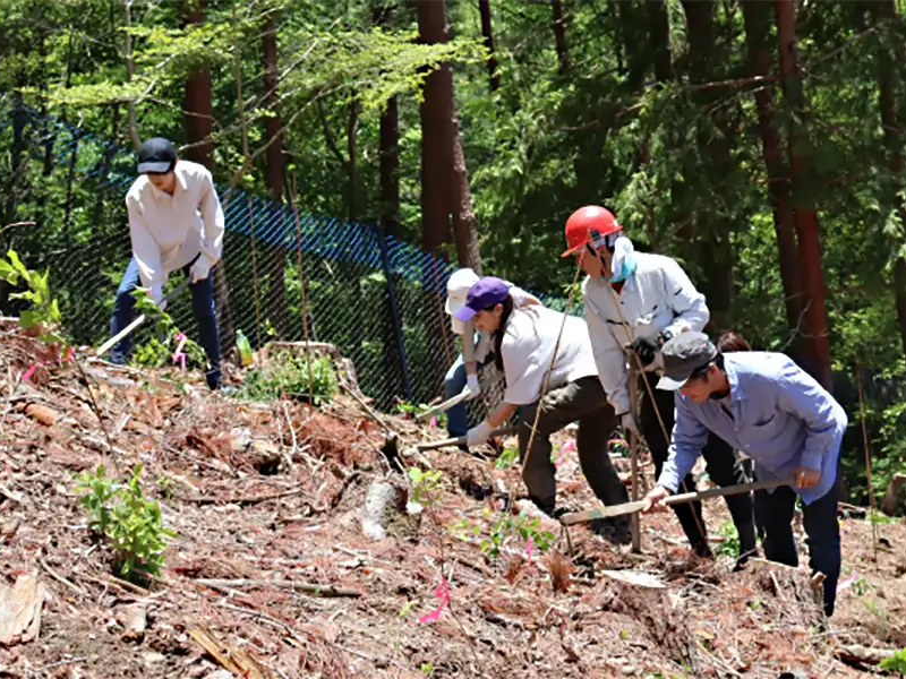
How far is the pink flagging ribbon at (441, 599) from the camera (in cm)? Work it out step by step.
Edges: (445, 577), (421, 623)
Physical size ≈ 21.6 cm
Size in pixels = √((445 - 421)² + (623 - 577)²) = 52 px
Focal length ≈ 1540 px
Depth = focal length · physical size / size in pixels = 1540 · 21.6 / 52 = 639.7 cm
